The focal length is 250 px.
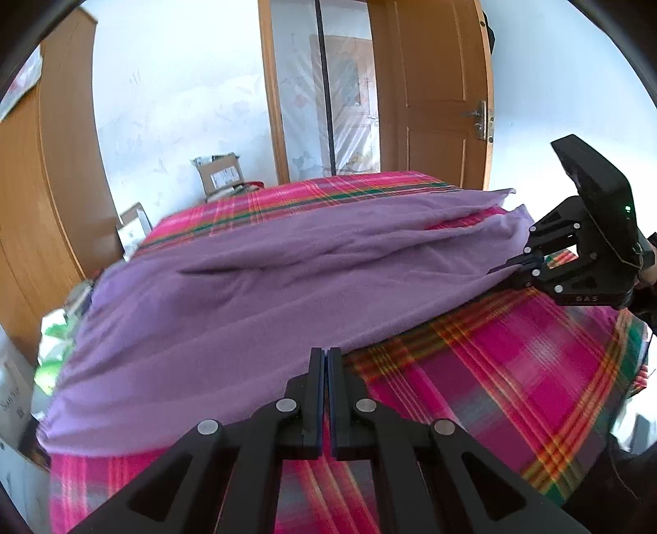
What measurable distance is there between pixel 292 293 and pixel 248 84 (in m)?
1.307

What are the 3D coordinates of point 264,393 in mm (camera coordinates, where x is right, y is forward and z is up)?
(-39, 147, -67)

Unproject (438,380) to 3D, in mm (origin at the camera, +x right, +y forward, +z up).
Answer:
(81, 159, -66)

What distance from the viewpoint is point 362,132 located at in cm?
158.5

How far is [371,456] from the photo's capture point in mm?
65

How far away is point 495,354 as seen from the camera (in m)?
0.166

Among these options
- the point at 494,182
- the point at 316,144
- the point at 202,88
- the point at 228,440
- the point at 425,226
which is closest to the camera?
the point at 228,440

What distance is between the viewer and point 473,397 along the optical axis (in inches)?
5.58

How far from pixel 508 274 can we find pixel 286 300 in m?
0.207

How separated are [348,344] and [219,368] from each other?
98mm

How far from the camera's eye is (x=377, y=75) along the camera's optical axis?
1298 millimetres

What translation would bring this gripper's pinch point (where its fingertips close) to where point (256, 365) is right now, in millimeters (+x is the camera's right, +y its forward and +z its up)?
(-50, 43, -22)

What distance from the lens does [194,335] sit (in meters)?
0.197

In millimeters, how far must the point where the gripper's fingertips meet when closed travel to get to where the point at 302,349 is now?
56

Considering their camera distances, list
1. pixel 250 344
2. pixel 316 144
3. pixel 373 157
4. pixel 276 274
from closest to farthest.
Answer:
pixel 250 344
pixel 276 274
pixel 316 144
pixel 373 157

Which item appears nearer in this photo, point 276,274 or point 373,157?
point 276,274

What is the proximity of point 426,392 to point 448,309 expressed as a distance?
8.2 centimetres

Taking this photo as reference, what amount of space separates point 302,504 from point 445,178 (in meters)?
1.375

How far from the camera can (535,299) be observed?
8.10 inches

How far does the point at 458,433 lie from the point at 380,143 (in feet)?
6.549

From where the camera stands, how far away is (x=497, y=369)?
0.154 meters

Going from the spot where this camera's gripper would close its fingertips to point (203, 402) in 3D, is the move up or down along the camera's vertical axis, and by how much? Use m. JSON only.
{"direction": "down", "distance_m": 0.044}

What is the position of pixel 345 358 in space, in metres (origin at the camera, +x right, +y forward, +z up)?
(0.015, 0.185, -0.053)

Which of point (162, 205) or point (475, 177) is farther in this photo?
point (162, 205)

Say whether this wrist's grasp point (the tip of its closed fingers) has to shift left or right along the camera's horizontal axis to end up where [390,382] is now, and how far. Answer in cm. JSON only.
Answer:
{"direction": "right", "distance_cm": 4.5}

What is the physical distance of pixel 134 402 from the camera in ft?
0.463

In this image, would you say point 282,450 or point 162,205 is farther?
point 162,205
